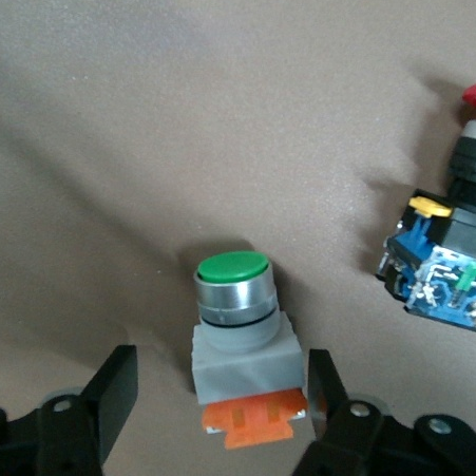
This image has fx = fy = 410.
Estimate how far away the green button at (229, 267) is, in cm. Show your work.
Real size ≈ 2.4 cm
Edges: (197, 272), (268, 261)
Size in the image = √((268 - 197)² + (272 - 261)²) = 72 px
Distance = focal length · real size / size in the image = 410 · 2.4 / 72 = 13.7 cm
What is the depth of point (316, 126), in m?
0.143
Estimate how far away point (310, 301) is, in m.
0.160
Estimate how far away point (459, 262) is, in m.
0.130
